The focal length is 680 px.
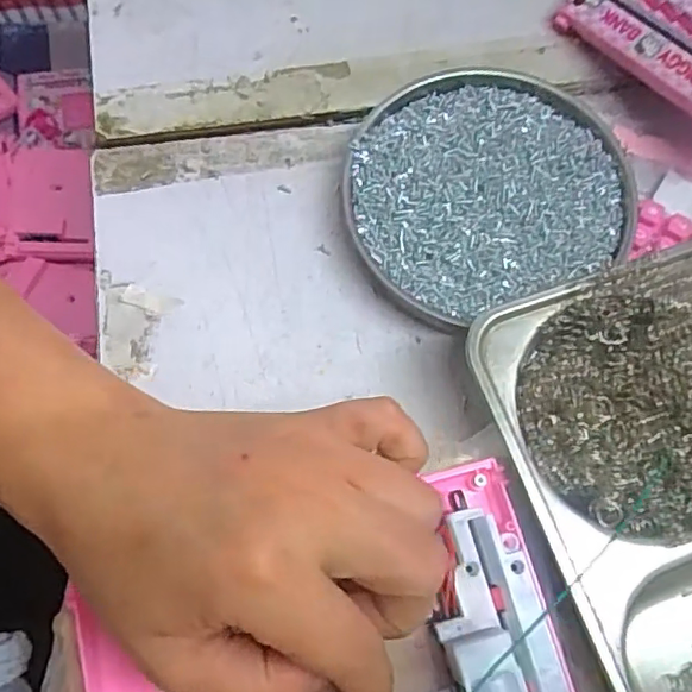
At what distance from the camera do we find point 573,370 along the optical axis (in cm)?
27.2

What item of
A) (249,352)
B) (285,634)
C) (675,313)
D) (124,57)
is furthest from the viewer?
(124,57)

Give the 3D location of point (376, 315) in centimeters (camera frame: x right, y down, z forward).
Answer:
(1.5, -1.5, 32.7)

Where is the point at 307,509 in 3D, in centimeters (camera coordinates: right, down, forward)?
(-1.1, 4.7, 19.7)

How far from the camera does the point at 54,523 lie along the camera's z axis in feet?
0.682

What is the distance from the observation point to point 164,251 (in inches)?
13.19

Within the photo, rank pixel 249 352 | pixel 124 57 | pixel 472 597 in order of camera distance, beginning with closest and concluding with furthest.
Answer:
pixel 472 597
pixel 249 352
pixel 124 57

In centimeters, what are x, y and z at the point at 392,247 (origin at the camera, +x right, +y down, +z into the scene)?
(2.2, -4.6, 31.8)

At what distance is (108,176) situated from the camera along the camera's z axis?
0.347 metres

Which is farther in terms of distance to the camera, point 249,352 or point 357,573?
point 249,352

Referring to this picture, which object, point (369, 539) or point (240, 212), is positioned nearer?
point (369, 539)

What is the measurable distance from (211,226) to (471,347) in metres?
0.147

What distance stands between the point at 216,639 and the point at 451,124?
0.826ft

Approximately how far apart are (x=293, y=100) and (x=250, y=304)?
11.4 centimetres

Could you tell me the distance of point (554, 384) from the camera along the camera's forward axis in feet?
0.890

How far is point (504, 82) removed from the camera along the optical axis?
1.125 feet

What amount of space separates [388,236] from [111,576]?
7.48 inches

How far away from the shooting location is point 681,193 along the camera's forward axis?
0.345 m

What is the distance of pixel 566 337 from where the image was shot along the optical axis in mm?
276

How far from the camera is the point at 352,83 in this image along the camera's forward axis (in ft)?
1.172

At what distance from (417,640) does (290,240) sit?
0.189 metres

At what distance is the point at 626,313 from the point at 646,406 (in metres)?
0.039

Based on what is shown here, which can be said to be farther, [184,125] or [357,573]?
[184,125]
